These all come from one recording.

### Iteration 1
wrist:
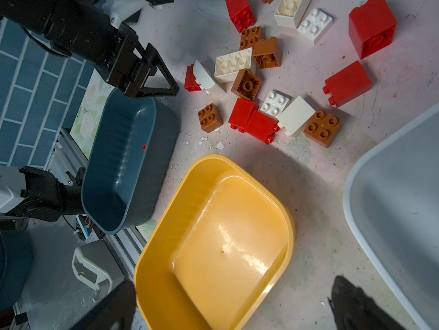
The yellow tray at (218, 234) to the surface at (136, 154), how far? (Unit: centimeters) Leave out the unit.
25.2

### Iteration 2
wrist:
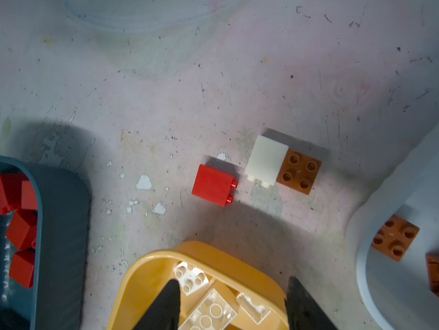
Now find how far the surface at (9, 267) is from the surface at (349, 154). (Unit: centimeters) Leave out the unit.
46.9
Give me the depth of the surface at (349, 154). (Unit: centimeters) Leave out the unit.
18.8
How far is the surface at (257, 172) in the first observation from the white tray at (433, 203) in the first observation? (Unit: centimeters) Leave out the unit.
18.8
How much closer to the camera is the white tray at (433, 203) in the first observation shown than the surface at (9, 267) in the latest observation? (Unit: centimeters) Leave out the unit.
11.9
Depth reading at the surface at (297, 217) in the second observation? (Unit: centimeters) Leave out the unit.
20.0
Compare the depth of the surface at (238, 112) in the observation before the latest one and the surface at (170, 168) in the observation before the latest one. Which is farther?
surface at (170, 168) in the observation before the latest one
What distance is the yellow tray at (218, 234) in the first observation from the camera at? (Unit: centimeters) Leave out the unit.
30.6
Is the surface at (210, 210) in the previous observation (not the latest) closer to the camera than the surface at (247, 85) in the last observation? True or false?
false
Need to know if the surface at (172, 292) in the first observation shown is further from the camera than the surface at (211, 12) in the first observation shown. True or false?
false
